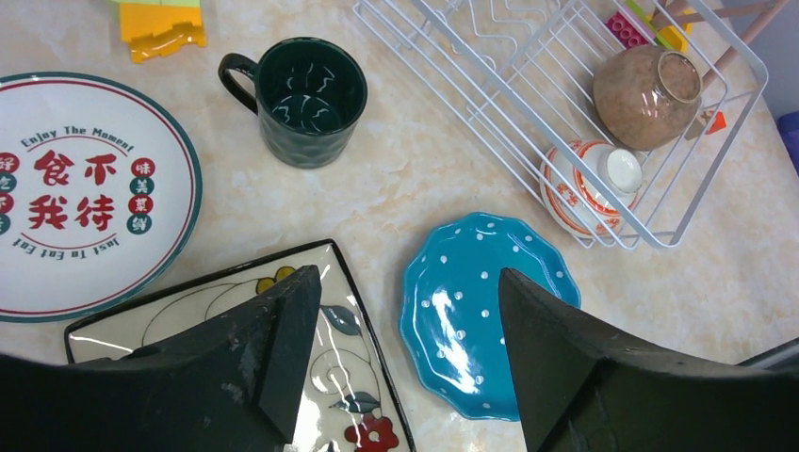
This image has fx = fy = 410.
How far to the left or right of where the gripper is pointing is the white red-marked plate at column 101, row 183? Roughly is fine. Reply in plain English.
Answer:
I'd say 253 mm left.
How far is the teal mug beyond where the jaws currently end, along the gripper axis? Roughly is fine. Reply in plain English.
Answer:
Roughly 268 mm ahead of the tips.
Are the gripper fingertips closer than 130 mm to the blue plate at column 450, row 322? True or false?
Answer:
false
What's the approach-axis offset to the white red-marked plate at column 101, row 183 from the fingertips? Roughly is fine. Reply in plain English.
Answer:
Approximately 161 mm.
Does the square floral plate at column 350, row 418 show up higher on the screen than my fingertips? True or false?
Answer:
False.
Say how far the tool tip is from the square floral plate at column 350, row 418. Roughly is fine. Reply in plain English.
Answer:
Close to 244 mm.
